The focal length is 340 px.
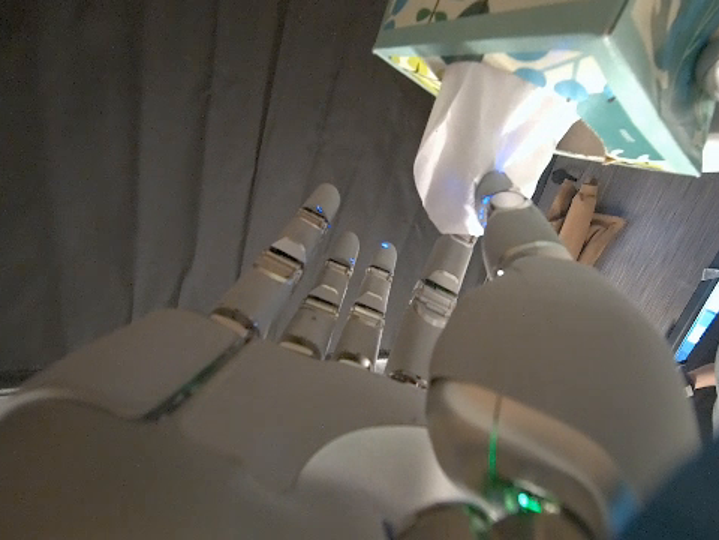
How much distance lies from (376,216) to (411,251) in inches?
5.91

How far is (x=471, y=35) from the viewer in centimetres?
11.8

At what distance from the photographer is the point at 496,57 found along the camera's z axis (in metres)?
0.12

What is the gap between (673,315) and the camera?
157.7 centimetres

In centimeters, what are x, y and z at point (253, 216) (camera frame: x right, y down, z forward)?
(-19.9, -9.4, 68.4)

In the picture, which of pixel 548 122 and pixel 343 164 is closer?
pixel 548 122

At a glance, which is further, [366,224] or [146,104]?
[366,224]

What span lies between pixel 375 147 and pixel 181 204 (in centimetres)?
38.7

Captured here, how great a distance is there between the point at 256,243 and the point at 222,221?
0.07 m

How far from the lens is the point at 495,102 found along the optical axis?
116 mm

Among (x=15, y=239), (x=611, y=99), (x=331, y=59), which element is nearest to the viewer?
(x=611, y=99)

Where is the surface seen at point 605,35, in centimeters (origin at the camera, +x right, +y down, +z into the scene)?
(6.9, -6.1, 8.8)

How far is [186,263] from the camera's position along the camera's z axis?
659mm

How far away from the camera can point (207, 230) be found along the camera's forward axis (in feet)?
2.15

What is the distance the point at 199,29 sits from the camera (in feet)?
1.80

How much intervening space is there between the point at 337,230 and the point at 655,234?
186.8 centimetres

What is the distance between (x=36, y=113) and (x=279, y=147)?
314mm

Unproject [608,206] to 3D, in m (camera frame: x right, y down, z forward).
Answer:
(1.462, -0.346, 1.805)

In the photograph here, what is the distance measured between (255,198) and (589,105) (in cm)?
62.6

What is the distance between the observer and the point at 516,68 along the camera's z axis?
114mm

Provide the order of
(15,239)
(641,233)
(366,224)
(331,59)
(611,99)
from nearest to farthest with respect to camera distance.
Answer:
(611,99) < (15,239) < (331,59) < (366,224) < (641,233)

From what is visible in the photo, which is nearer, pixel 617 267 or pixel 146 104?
pixel 146 104

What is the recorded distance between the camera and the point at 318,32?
24.41 inches
